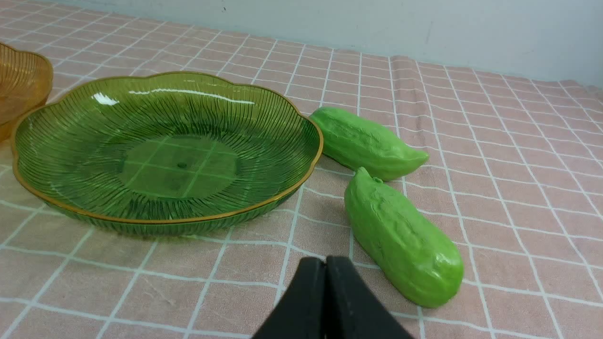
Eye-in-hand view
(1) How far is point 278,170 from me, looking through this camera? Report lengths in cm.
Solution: 40.6 centimeters
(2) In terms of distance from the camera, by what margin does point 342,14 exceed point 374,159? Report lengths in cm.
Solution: 31.1 centimeters
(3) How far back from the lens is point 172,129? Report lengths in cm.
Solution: 45.2 centimeters
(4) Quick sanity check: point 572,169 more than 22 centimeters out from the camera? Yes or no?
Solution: yes
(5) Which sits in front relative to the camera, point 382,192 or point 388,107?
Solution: point 382,192
